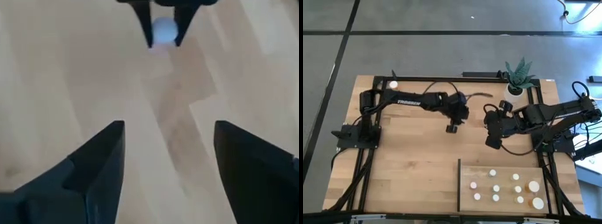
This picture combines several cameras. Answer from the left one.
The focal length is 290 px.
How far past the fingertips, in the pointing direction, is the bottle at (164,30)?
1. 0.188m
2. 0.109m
1.
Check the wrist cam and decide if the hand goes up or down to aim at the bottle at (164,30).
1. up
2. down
1.
